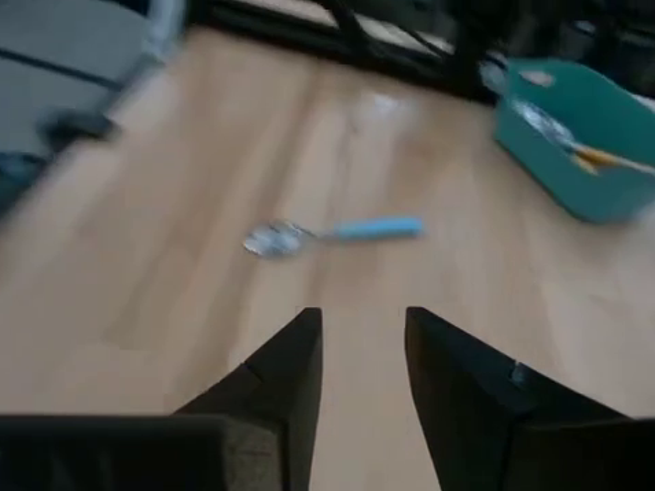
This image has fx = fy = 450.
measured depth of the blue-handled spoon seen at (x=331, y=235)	14.6 inches
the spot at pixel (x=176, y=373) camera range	10.4 inches
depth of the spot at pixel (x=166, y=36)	20.1 inches
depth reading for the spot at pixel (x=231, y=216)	14.2 inches
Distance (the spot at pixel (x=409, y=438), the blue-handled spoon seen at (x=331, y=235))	6.6 inches
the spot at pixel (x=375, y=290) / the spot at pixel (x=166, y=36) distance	15.5 inches
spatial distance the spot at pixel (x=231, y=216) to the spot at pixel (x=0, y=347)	6.9 inches
